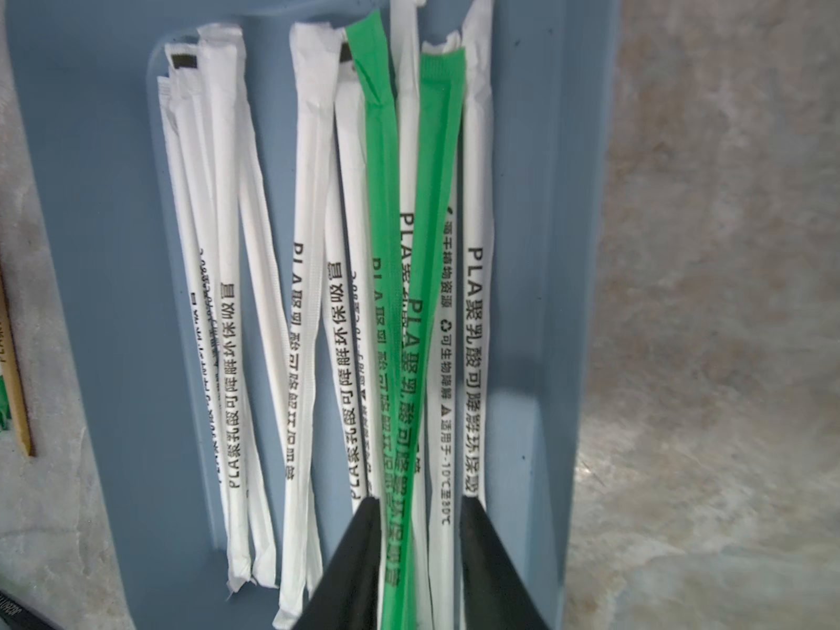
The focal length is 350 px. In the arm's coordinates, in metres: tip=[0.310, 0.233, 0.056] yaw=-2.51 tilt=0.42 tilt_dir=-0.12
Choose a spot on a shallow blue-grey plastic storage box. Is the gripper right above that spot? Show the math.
Shallow blue-grey plastic storage box: pixel (87, 46)
Where the gripper would land: (468, 445)
Gap right in the image ~ -0.142 m
Gap up in the image ~ 0.135 m
Image right, in the arm's axes = (cos(yaw), sin(yaw)) = (cos(-2.51), sin(-2.51)) = (-0.807, -0.590)
Image up, in the arm's axes = (-sin(yaw), cos(yaw)) = (0.590, -0.807)
Move = gap right * image right + gap up * image up = -0.142 * (-0.807, -0.590) + 0.135 * (0.590, -0.807) = (0.194, -0.025) m
New position = tip + move = (0.310, 0.233) + (0.194, -0.025) = (0.504, 0.208) m
Distance to move = sqrt(0.194**2 + (-0.025)**2) = 0.196 m
Lined up (within 0.02 m)? 0.196 >= 0.02, so no
